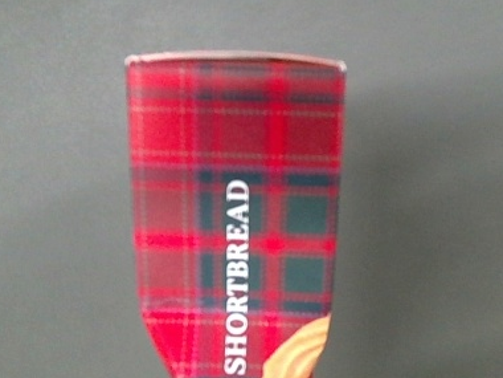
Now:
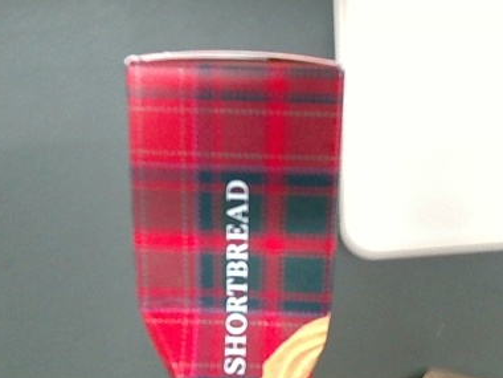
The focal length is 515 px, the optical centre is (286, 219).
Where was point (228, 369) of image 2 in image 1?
moved
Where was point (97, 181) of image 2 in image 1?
[409, 87]
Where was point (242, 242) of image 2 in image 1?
moved
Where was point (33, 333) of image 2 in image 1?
[352, 308]
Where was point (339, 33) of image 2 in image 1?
out of view
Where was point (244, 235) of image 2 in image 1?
moved
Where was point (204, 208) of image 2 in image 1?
moved
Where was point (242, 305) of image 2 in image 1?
moved
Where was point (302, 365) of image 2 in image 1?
moved
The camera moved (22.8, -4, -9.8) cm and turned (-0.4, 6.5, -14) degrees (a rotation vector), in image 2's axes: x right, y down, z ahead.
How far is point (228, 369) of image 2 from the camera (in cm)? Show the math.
Same point in image 1: it moved, so can't triangulate
Depth by eye ≈ 10.6 cm
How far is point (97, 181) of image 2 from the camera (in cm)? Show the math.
Same point in image 1: (409, 87)
Lens distortion: small
With the camera's turn undone = (409, 87) rotated by (0.4, -6.5, 14) degrees = (377, 112)
Shift in x = 377 − 97 = 280 px
Pixels from centre = 377 − 286 = 91 px
Depth = (focal length × move right − pixels from centre × move ahead) ÷ shift = (515 × 22.8 − 91 × (-9.8)) ÷ 280 = (11742 − (-891.8)) ÷ 280 = 12633.8 ÷ 280 = 45.1 cm
